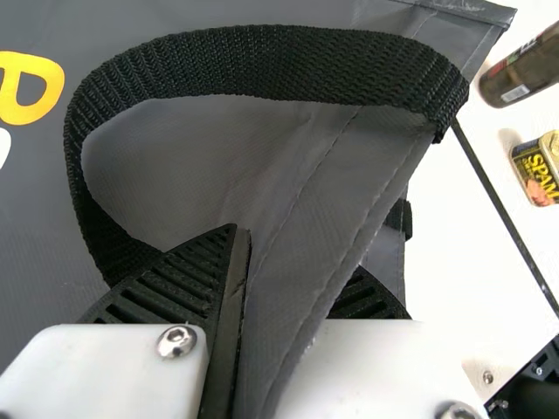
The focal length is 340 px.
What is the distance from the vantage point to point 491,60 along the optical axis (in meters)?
0.504

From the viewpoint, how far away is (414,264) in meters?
0.405

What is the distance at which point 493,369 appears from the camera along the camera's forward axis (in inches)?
16.06

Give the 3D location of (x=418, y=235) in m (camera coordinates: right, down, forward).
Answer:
(0.170, 0.038, 0.414)

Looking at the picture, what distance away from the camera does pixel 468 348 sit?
15.88 inches

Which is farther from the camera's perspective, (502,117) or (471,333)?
(502,117)

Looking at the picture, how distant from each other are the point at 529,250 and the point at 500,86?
0.230m

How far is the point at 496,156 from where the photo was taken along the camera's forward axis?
0.478 metres

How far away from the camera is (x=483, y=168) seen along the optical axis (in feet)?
1.533

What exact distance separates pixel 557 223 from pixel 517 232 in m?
0.083

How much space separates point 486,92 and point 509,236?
21.0 centimetres

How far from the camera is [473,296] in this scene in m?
0.420

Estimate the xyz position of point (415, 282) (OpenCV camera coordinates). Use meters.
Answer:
(0.160, 0.092, 0.400)

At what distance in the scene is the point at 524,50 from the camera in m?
0.426

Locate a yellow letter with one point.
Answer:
(31, 88)

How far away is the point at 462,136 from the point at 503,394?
32.9cm
